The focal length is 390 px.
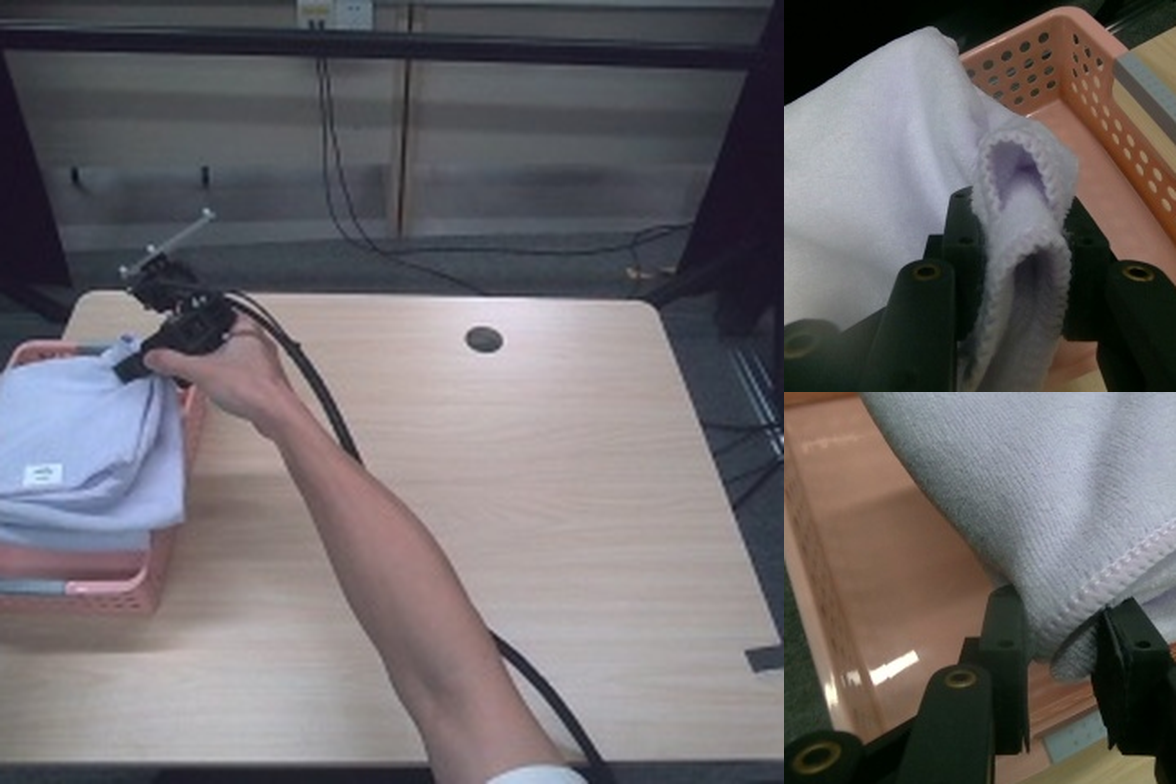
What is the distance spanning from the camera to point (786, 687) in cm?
88.3

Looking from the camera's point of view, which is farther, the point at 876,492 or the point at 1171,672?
the point at 876,492

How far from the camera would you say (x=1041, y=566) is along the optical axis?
0.299 feet

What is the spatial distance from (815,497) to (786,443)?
0.131 ft

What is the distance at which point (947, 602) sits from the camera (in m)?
0.255

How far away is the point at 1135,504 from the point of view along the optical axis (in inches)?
3.60

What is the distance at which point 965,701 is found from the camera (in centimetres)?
6.3

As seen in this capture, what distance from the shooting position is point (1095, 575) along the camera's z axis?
0.283ft

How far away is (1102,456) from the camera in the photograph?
122 millimetres

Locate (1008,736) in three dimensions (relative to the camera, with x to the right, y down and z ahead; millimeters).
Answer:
(6, 28, 74)

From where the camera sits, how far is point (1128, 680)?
0.238 ft

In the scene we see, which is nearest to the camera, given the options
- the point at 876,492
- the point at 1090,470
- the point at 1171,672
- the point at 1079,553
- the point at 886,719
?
the point at 1171,672

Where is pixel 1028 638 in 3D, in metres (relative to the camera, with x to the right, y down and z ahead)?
(0.012, 0.012, 0.091)

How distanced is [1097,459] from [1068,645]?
6.4cm

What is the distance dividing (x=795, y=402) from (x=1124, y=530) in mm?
291

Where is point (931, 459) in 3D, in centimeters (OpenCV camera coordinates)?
(-1.5, -4.2, 13.1)

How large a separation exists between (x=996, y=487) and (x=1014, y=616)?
0.155 feet

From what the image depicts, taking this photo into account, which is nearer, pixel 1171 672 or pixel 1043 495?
pixel 1171 672

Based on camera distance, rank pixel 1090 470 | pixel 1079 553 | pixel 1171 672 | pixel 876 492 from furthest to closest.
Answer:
pixel 876 492
pixel 1090 470
pixel 1079 553
pixel 1171 672

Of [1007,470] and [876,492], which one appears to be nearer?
[1007,470]

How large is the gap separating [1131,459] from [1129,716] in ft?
0.265

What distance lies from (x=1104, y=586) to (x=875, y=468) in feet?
0.791

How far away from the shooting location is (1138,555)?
8.5cm
